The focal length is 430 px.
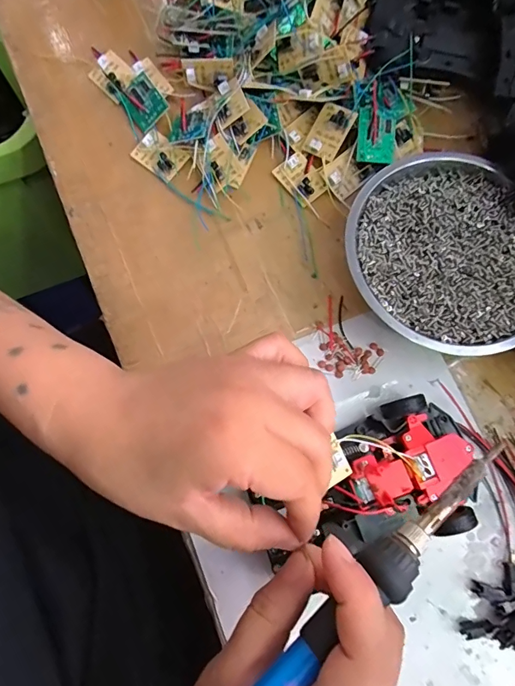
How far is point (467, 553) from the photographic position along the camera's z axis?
0.283 m

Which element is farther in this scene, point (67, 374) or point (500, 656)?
point (500, 656)

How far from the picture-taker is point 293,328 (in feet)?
1.049

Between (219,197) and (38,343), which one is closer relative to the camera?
(38,343)

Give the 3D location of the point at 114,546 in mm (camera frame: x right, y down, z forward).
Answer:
(-96, 138, 291)

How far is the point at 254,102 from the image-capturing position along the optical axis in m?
0.346

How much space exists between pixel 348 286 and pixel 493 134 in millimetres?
165

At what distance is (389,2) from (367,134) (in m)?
0.116

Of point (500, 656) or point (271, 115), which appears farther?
point (271, 115)

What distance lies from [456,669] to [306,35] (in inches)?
17.89

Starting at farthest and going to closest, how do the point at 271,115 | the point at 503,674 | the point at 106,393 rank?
the point at 271,115
the point at 503,674
the point at 106,393

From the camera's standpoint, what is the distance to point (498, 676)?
0.866 feet

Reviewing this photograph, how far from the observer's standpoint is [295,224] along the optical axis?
0.339 m

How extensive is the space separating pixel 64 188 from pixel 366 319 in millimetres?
259

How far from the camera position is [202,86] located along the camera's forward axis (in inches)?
14.13

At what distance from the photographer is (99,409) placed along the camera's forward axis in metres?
0.190

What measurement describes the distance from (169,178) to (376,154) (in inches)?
6.45

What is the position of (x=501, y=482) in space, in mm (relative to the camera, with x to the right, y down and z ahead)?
(166, 95, 294)

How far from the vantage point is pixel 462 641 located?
27.0cm

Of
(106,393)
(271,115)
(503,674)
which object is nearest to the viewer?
(106,393)

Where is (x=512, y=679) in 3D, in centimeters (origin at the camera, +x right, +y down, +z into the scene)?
(15.5, 20.5, 26.3)

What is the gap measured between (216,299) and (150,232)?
76 mm

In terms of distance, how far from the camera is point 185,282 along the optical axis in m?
0.324
